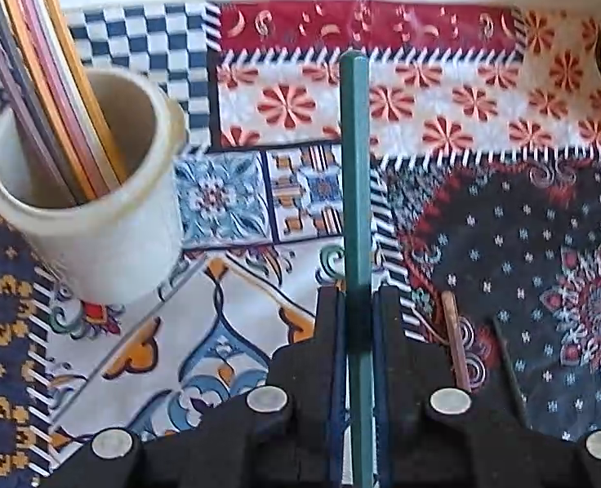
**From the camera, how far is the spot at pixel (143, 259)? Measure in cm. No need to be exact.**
Around 23cm.

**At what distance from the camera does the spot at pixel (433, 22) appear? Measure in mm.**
Around 354mm.

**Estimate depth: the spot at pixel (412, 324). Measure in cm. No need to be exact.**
Around 27cm.

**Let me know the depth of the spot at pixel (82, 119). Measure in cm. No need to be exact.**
Around 22cm.

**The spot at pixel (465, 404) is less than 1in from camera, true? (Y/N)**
N.

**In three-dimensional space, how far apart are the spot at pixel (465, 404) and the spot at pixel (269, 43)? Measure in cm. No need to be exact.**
Around 33cm.

